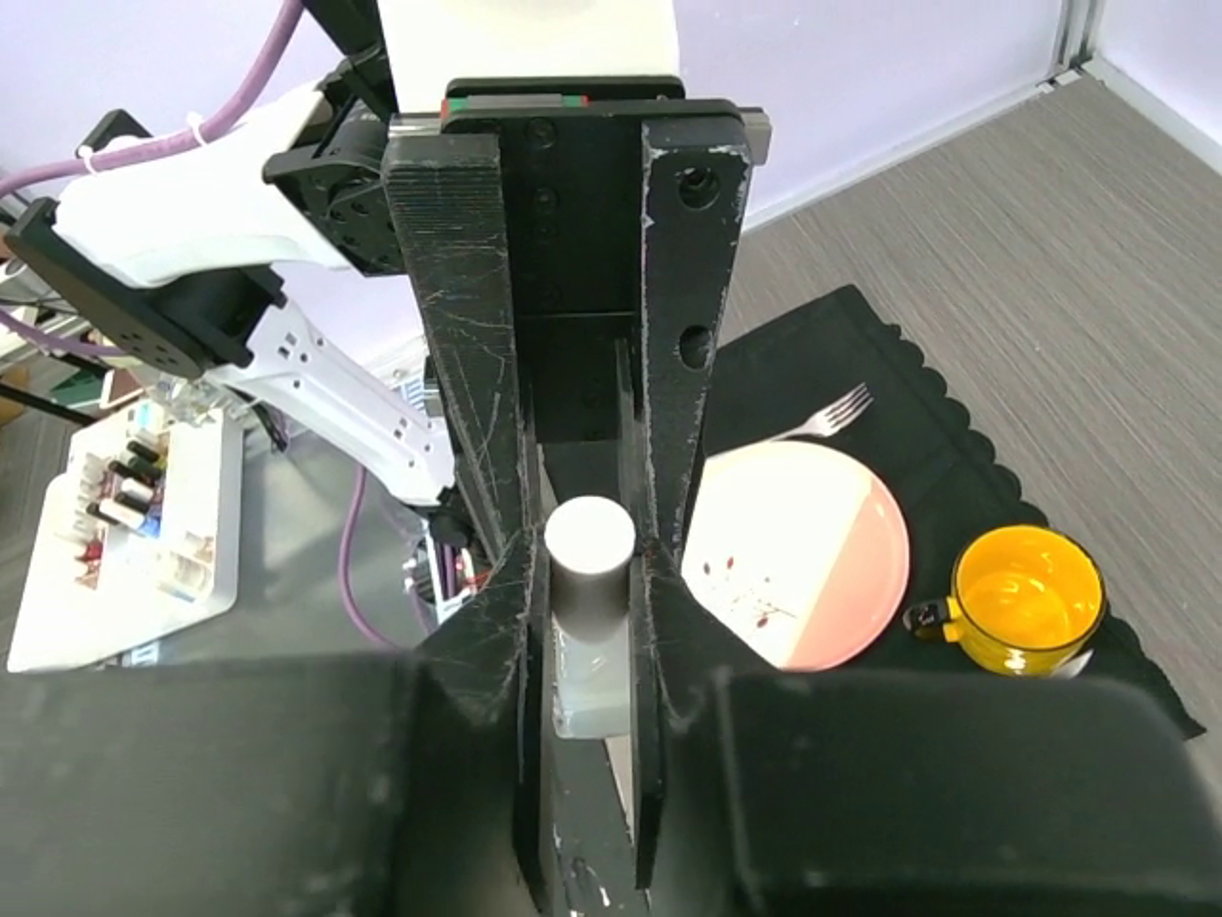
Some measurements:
Where along the depth axis is the yellow cup at <1020, 610>, counting from the camera?
54.4 cm
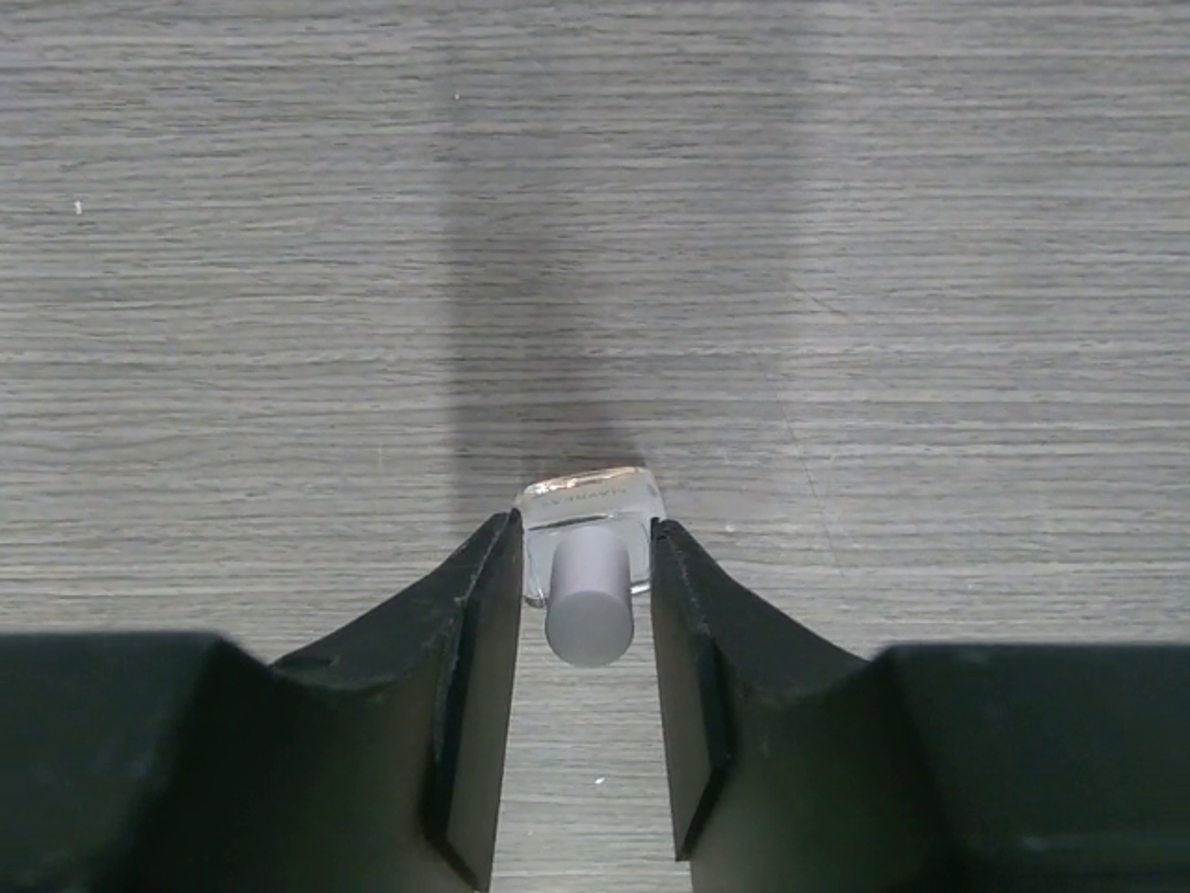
Where along the depth axis is the white cap at <588, 605>, counting from the camera?
12.6 cm
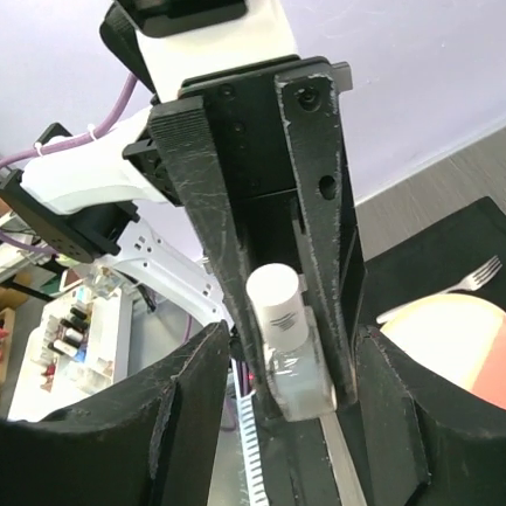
Where along the depth axis is the fork at <485, 274>, counting from the camera?
65.2 cm
